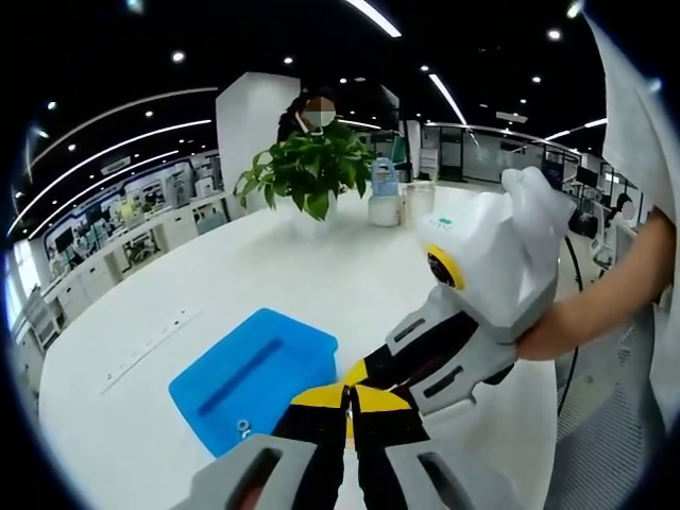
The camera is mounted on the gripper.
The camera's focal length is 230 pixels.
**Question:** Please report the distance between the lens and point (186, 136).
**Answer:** 2970 millimetres

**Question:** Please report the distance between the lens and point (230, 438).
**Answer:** 163 millimetres

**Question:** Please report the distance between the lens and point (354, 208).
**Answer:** 883 millimetres

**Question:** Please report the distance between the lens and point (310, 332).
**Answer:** 239 millimetres

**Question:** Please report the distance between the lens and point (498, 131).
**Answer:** 3732 millimetres

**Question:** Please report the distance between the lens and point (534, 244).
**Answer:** 73 millimetres

